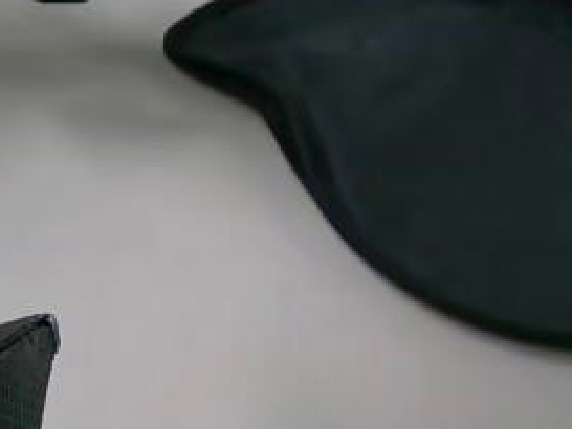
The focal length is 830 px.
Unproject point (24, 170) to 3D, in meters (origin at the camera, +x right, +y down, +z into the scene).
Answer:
(-0.104, -0.017, 0.321)

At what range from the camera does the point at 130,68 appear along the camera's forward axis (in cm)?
36.9

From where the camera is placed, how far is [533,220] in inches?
11.19

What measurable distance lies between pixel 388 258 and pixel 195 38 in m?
0.155

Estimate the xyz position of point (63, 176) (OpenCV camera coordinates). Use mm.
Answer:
(-87, -15, 318)

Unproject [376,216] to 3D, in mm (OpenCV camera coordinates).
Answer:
(31, 1, 289)

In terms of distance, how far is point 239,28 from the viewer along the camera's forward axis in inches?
14.91

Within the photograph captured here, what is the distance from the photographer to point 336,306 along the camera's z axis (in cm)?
26.6

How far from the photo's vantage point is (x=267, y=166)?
0.319 metres

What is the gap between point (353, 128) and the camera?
32.0cm

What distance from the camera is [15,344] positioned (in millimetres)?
87

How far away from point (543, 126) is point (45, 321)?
0.843ft

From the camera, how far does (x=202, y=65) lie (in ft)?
1.183

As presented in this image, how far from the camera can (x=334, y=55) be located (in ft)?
1.170

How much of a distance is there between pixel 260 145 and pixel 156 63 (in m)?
0.076
